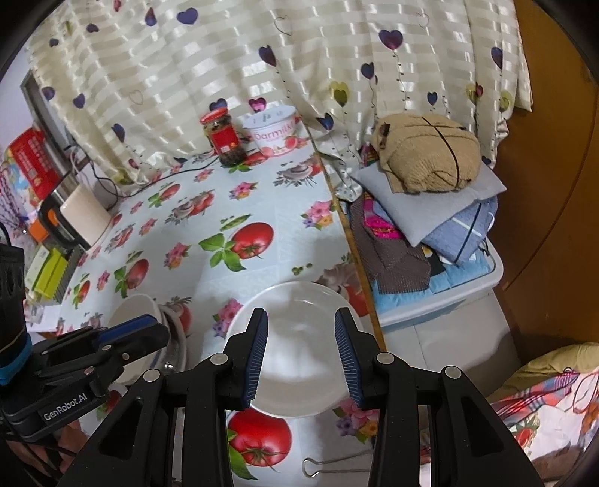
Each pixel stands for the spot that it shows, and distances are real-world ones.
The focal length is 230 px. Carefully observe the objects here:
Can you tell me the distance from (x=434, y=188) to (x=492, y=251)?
33.5cm

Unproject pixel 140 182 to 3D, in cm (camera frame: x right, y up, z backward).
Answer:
(-52.7, 24.1, -61.1)

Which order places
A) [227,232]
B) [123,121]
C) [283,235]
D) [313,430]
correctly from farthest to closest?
1. [123,121]
2. [227,232]
3. [283,235]
4. [313,430]

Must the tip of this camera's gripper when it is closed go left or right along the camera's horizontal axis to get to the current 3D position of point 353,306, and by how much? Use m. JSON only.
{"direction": "right", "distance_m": 0.055}

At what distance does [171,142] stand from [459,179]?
73.8 centimetres

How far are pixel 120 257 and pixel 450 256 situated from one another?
2.584 feet

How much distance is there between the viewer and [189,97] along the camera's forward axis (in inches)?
17.31

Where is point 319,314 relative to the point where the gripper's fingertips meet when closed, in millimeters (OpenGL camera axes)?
(17, -16, -68)

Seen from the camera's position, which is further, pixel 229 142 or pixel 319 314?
pixel 229 142

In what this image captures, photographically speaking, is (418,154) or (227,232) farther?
(418,154)

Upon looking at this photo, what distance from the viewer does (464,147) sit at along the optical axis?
1.292ft

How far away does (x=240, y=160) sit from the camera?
48.1 cm

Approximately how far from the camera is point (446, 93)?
46.5 centimetres

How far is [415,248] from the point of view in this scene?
541 mm

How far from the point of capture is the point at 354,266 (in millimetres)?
247

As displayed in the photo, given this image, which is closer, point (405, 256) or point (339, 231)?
point (339, 231)

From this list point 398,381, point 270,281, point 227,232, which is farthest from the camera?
point 227,232

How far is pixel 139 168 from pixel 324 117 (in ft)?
1.832

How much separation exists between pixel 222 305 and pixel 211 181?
0.323m

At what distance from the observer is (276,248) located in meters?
0.303

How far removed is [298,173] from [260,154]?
0.151 m

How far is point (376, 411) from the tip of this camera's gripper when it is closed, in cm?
12.8

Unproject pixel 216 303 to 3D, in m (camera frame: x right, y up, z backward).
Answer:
(-0.104, -0.061, -0.275)

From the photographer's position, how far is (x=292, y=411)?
0.440 feet

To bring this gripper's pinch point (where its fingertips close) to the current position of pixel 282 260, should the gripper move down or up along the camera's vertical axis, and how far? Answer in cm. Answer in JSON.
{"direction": "up", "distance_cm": 3.0}

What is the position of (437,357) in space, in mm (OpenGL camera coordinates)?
(539, -398, -715)

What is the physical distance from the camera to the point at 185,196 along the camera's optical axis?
466 mm
